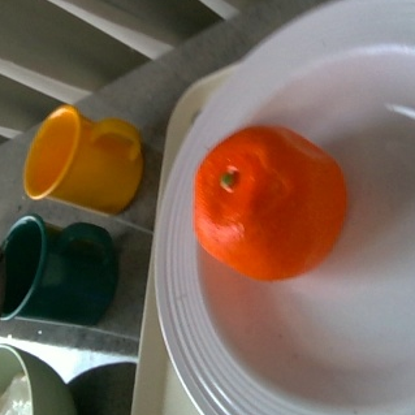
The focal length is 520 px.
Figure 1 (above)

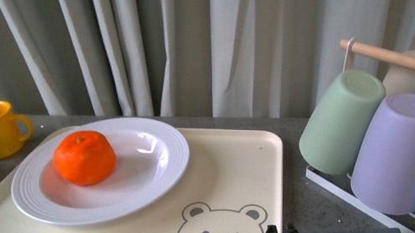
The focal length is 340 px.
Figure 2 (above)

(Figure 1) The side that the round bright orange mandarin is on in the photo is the right.
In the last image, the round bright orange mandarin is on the left.
